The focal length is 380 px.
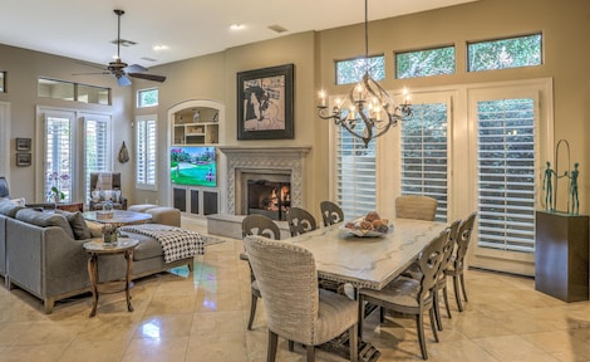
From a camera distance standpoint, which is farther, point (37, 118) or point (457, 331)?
point (37, 118)

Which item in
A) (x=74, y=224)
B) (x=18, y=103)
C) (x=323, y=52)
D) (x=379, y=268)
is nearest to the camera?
(x=379, y=268)

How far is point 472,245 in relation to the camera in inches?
196

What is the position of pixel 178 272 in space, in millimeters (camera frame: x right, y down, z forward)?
(-1477, 1153, 4973)

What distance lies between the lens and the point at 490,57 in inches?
190

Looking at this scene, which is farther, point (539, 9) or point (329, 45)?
point (329, 45)

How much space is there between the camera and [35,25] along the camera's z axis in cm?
605

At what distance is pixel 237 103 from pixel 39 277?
431 cm

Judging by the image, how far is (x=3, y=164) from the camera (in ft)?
24.0

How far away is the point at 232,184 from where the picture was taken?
721 centimetres

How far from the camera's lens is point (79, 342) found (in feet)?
10.3

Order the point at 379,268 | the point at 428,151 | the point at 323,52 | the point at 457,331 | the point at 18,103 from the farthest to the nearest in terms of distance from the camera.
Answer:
1. the point at 18,103
2. the point at 323,52
3. the point at 428,151
4. the point at 457,331
5. the point at 379,268

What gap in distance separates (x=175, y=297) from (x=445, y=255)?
9.00 ft

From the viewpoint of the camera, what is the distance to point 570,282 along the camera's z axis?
3.87 m

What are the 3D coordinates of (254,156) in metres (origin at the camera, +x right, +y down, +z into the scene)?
(-0.72, -0.45, 6.85)

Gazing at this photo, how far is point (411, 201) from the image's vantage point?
464 cm

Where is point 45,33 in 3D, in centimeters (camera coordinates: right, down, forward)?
(-420, -249, 644)

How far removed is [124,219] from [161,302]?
2.11 metres

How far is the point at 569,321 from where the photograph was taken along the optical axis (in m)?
3.46

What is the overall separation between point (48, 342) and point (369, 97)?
3.42 meters

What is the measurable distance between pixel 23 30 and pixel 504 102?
293 inches

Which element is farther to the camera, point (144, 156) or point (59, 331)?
point (144, 156)

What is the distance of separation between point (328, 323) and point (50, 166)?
7.71 metres
